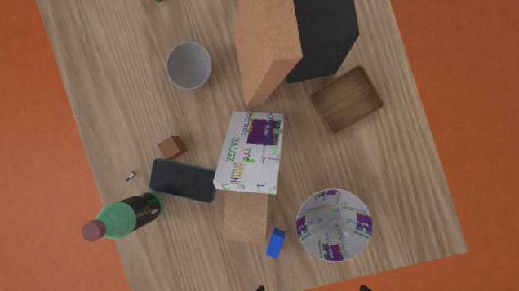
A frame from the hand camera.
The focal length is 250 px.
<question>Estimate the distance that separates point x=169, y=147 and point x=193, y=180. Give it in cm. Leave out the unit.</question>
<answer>8.2</answer>
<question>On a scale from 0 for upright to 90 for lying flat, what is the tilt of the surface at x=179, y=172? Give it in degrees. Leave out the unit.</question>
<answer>90</answer>
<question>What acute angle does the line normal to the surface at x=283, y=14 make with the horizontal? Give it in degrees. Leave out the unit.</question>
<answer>72</answer>
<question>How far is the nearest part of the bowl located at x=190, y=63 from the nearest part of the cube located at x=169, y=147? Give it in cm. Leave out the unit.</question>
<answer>9.1</answer>
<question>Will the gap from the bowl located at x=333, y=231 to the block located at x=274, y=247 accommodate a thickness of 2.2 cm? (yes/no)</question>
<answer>Yes.</answer>
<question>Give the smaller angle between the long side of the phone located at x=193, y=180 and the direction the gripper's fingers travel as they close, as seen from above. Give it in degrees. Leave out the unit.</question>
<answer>12</answer>
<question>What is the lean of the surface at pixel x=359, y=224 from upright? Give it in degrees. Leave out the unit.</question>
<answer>33</answer>
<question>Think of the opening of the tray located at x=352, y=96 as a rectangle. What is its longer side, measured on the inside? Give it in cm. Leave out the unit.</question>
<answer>10.1</answer>
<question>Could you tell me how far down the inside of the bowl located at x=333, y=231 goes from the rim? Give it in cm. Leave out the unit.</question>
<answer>5.9</answer>
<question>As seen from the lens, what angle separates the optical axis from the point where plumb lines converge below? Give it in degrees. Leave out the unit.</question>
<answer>8</answer>
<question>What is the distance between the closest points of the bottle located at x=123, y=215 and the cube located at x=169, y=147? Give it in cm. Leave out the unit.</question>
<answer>8.3</answer>
